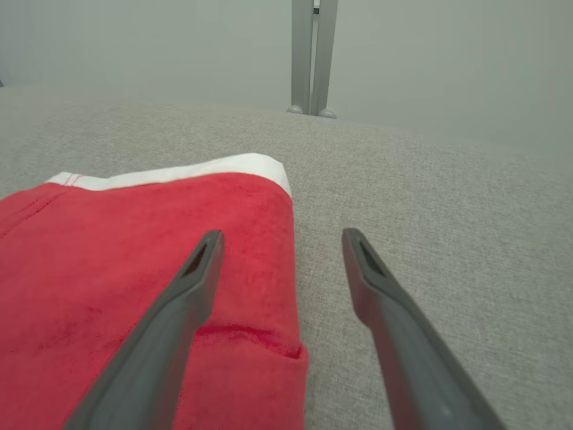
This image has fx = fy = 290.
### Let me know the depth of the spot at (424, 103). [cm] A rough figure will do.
It's 55 cm away.

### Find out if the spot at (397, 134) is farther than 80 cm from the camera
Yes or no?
No.

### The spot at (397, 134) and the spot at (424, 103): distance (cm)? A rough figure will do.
Close to 30 cm.

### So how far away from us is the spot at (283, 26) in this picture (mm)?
I'd say 534 mm.

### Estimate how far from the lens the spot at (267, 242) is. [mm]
Roughly 129 mm from the viewpoint.

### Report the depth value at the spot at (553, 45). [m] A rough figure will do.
About 0.44 m from the camera.

